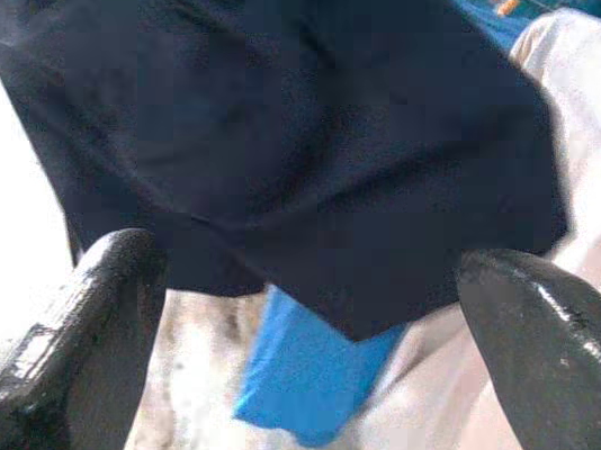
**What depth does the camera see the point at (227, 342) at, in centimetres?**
Approx. 87.5 cm

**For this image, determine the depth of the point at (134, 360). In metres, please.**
Approx. 0.079 m

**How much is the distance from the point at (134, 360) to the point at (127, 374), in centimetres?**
Approx. 0.4 cm

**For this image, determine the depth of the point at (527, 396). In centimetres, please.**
Approx. 7.8 cm

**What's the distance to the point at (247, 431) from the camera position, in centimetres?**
Approx. 77.5 cm

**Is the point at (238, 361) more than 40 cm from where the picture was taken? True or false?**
True

